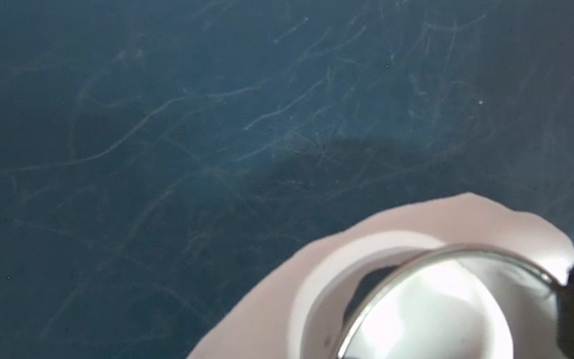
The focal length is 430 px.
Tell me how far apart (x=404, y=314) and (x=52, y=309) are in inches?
3.80

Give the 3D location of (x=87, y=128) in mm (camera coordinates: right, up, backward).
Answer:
(-56, 14, -127)

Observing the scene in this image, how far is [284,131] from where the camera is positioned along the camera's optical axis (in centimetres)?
13.6

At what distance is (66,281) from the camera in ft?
0.409

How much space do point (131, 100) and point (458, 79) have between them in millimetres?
109

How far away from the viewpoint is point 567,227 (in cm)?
15.2

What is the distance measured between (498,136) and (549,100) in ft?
0.088

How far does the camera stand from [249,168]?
5.26 inches

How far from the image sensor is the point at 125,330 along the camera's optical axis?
12.7 centimetres

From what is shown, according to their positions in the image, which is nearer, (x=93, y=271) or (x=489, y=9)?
(x=93, y=271)

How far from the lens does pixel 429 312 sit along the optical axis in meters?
0.122

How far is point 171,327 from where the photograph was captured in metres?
0.128

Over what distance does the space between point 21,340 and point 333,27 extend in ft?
0.405

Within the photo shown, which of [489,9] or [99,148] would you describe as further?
[489,9]

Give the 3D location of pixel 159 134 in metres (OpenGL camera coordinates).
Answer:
(-0.037, 0.013, -0.130)

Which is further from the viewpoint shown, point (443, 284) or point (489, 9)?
point (489, 9)

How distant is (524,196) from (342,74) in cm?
7.8

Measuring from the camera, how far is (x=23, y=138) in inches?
4.89

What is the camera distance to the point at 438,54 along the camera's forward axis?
14.6 cm

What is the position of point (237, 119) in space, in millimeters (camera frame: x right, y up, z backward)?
(-15, 18, -134)

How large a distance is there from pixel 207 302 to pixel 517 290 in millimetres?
86
